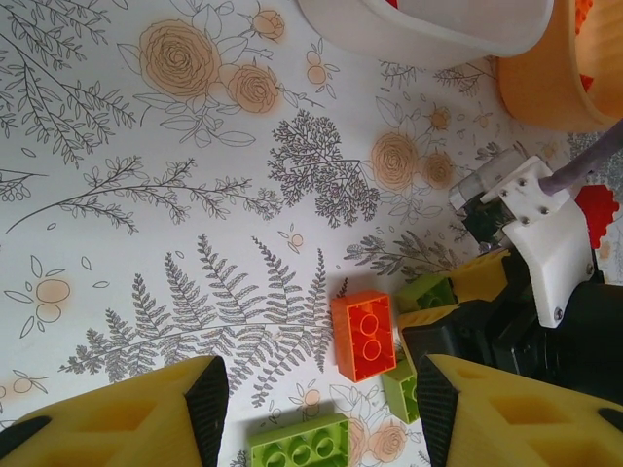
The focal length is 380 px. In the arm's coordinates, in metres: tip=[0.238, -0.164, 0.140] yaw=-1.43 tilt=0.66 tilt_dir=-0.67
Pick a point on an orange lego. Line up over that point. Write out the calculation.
Orange lego: at (362, 315)
Going straight down, the gripper lands at: (204, 296)
Offset right in the image ≈ 0.089 m
Offset up in the image ≈ -0.017 m
Image right, in the arm's axes = (cos(yaw), sin(yaw)) = (cos(-1.43), sin(-1.43)) = (0.140, -0.990)
Image up, in the arm's axes = (-sin(yaw), cos(yaw)) = (0.990, 0.140)
Move = offset right × image right + offset up × image up = 0.089 × (0.140, -0.990) + (-0.017) × (0.990, 0.140) = (-0.004, -0.090) m
Target = tip + move = (0.238, -0.164) + (-0.004, -0.090) = (0.234, -0.254) m
Distance to move = √((-0.004)² + (-0.090)²) = 0.090 m
Lined up to begin with (within 0.02 m)? 0.090 ≥ 0.02, so no
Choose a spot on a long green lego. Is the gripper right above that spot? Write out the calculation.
Long green lego: at (429, 291)
Going straight down, the gripper lands at: (204, 296)
Offset right in the image ≈ 0.147 m
Offset up in the image ≈ -0.008 m
Image right, in the arm's axes = (cos(yaw), sin(yaw)) = (cos(-1.43), sin(-1.43)) = (0.140, -0.990)
Image up, in the arm's axes = (-sin(yaw), cos(yaw)) = (0.990, 0.140)
Move = offset right × image right + offset up × image up = 0.147 × (0.140, -0.990) + (-0.008) × (0.990, 0.140) = (0.013, -0.147) m
Target = tip + move = (0.238, -0.164) + (0.013, -0.147) = (0.251, -0.311) m
Distance to move = √(0.013² + (-0.147)²) = 0.148 m
Lined up (within 0.02 m)? 0.148 ≥ 0.02, so no
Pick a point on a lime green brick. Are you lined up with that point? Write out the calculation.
Lime green brick: at (316, 443)
Going straight down, the gripper lands at: (204, 296)
Offset right in the image ≈ 0.063 m
Offset up in the image ≈ -0.093 m
Image right, in the arm's axes = (cos(yaw), sin(yaw)) = (cos(-1.43), sin(-1.43)) = (0.140, -0.990)
Image up, in the arm's axes = (-sin(yaw), cos(yaw)) = (0.990, 0.140)
Move = offset right × image right + offset up × image up = 0.063 × (0.140, -0.990) + (-0.093) × (0.990, 0.140) = (-0.083, -0.075) m
Target = tip + move = (0.238, -0.164) + (-0.083, -0.075) = (0.155, -0.239) m
Distance to move = √((-0.083)² + (-0.075)²) = 0.112 m
Lined up (within 0.02 m)? 0.112 ≥ 0.02, so no
